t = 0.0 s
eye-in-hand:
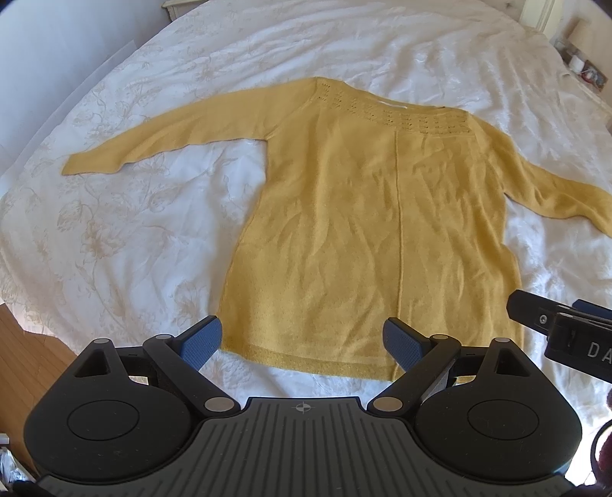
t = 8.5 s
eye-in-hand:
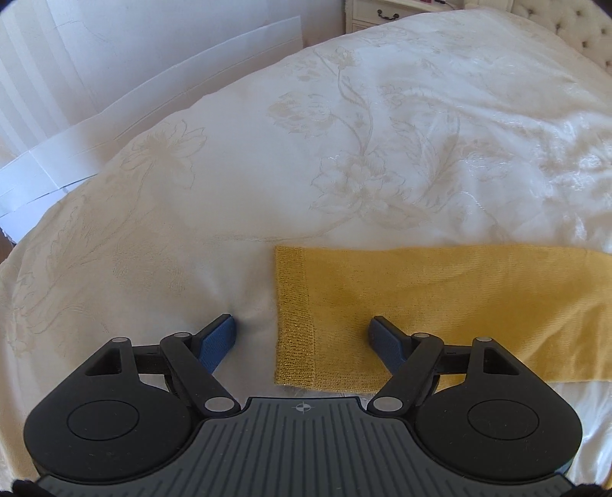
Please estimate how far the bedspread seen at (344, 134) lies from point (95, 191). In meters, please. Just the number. 0.179
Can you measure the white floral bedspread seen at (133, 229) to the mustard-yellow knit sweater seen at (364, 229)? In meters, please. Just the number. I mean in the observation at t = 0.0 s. 0.309
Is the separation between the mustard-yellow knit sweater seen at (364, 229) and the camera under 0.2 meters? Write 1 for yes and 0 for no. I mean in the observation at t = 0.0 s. 0
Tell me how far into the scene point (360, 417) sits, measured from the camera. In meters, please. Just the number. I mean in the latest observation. 0.057
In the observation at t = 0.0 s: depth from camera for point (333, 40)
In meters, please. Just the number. 0.548
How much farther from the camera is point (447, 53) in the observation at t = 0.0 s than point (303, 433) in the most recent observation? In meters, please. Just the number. 0.511
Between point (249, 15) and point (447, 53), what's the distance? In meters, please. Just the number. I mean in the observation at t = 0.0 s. 0.583
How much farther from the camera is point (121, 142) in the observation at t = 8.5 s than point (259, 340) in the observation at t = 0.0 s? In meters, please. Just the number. 0.399
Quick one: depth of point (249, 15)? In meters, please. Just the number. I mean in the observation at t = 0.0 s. 0.615
